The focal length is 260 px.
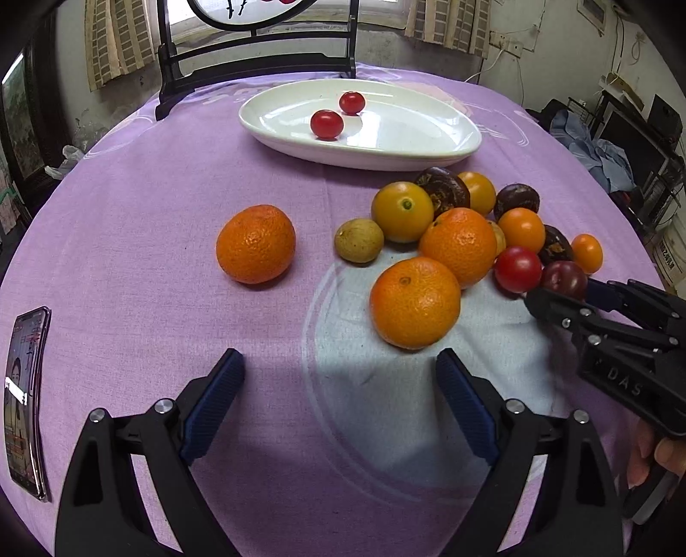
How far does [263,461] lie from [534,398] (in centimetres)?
14.3

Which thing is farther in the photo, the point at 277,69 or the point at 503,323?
the point at 277,69

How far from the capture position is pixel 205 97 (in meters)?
0.344

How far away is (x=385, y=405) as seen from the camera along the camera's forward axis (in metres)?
0.109

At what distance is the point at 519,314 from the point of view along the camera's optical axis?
0.452ft

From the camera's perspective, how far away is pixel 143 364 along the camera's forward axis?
10.8 centimetres

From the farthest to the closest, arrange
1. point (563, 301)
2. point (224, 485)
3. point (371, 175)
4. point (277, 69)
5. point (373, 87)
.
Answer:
point (277, 69) → point (373, 87) → point (371, 175) → point (563, 301) → point (224, 485)

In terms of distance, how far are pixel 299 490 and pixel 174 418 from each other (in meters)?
0.060

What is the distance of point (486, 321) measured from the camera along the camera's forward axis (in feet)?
0.441

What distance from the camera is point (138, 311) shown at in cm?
12.5

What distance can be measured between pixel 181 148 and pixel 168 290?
19.5 cm

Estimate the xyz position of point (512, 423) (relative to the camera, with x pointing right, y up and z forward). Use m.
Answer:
(0.052, -0.042, 0.058)

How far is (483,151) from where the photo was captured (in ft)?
0.847

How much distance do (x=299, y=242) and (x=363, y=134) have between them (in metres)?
0.157

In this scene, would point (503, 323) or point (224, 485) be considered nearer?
point (224, 485)

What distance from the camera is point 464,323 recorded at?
0.133m

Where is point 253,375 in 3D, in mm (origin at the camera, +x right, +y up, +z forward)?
(-40, -43, 113)
